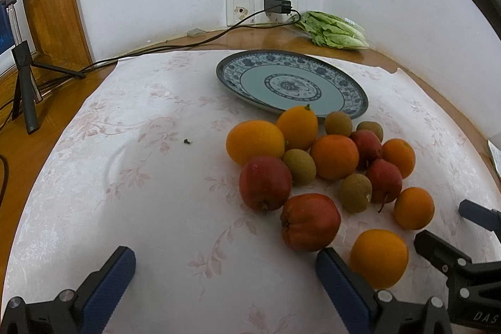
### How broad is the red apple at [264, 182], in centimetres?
It measures about 2.9 cm.

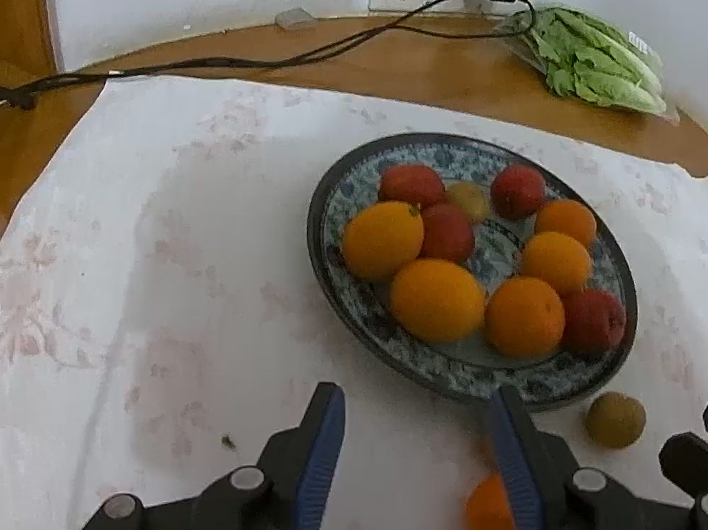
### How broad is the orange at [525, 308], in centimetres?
It measures about 3.3 cm.

